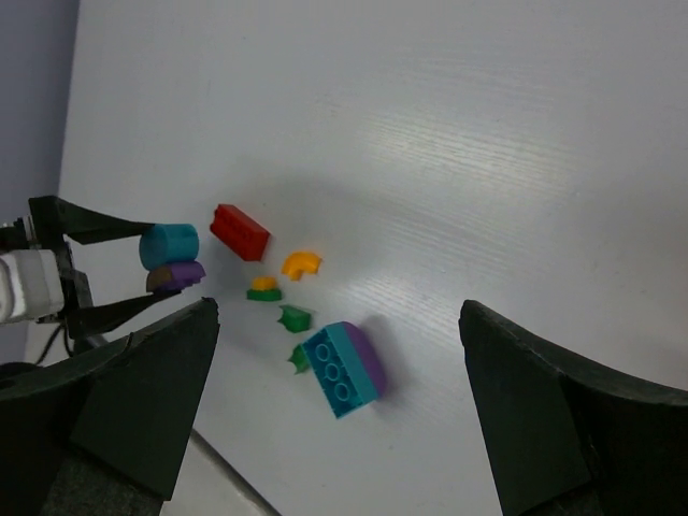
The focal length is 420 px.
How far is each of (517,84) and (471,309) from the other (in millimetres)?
196

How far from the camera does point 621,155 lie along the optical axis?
0.237 meters

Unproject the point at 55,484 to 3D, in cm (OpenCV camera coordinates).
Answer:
(-5.0, 3.8, 7.0)

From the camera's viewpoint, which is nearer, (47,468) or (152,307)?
(47,468)

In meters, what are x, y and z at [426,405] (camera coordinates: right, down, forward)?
(0.055, 0.112, 0.314)

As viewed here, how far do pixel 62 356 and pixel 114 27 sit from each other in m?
0.526

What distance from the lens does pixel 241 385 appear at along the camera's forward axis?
1.440 ft

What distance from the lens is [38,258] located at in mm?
295

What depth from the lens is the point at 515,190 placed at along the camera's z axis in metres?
0.272

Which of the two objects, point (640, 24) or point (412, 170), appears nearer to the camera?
point (640, 24)

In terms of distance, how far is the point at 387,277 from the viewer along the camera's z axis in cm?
33.1

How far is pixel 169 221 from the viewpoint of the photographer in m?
0.511

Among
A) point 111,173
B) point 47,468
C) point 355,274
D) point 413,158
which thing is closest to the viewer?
point 47,468

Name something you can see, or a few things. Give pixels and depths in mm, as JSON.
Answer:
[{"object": "teal-purple brick", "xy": [344, 368], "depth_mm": 313}, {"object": "orange curve", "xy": [302, 263], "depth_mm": 375}]

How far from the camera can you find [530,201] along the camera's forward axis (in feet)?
0.875

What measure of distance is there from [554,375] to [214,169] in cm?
43.5

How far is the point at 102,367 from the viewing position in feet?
0.283

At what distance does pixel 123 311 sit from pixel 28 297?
0.312 feet
